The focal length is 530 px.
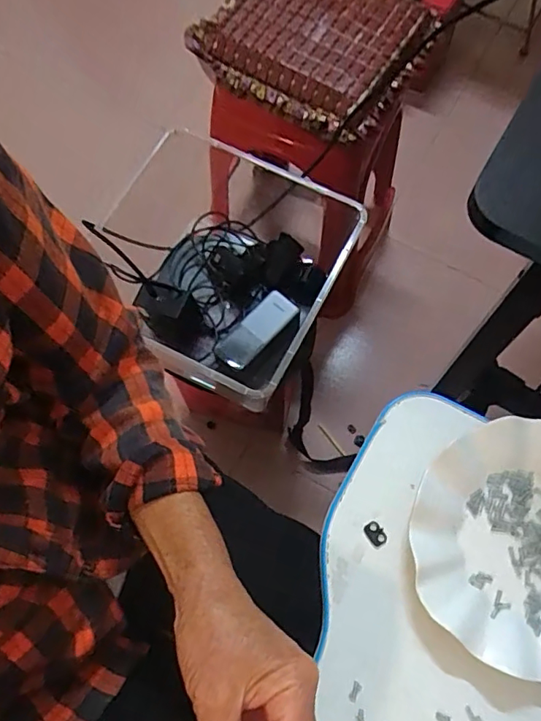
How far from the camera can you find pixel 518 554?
369 mm

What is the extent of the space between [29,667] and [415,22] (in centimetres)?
98.6

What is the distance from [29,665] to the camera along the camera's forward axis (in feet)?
1.216

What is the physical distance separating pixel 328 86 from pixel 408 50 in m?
0.126

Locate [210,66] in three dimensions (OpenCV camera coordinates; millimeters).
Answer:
(-85, -423, 858)

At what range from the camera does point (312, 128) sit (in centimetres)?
83.6

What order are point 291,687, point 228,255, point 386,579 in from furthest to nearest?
point 228,255 → point 386,579 → point 291,687

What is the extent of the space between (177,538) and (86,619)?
14.0 centimetres

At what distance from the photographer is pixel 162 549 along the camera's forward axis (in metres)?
0.325

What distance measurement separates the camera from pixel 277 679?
25.5cm

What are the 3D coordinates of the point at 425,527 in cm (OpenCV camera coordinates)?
(11.2, 12.2, 36.2)

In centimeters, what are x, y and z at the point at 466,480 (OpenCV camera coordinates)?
(15.1, 9.4, 38.8)

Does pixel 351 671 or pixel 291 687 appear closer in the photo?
pixel 291 687

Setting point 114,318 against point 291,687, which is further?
point 114,318

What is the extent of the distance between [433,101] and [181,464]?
1553 mm

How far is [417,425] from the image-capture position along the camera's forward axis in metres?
0.408

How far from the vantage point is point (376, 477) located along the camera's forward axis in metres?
0.396

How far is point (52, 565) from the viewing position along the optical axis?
34.3 cm

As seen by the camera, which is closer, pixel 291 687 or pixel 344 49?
pixel 291 687

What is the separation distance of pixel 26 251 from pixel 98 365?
0.097m

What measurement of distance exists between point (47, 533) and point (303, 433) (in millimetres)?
746

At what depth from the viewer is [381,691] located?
1.091 ft

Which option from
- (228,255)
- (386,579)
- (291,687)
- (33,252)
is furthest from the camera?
(228,255)
